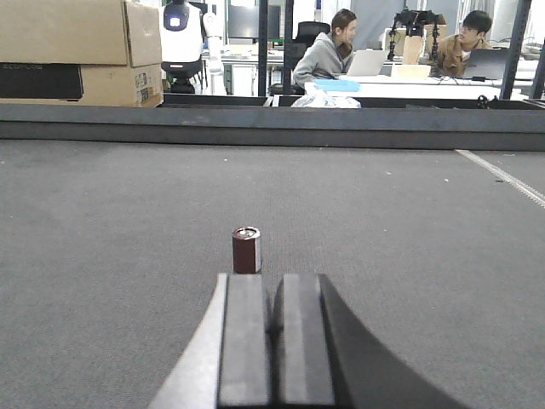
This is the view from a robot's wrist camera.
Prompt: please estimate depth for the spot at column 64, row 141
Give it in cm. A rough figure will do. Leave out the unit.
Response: 93

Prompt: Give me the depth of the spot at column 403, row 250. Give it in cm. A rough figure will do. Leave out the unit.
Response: 49

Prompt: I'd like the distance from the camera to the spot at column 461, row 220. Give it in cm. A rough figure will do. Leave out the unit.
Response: 57

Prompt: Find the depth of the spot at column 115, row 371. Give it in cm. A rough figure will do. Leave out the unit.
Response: 31

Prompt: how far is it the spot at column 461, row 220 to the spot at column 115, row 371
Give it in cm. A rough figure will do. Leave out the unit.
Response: 46

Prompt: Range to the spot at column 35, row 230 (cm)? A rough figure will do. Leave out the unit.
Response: 52

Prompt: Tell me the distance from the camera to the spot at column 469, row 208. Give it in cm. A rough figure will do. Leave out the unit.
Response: 61

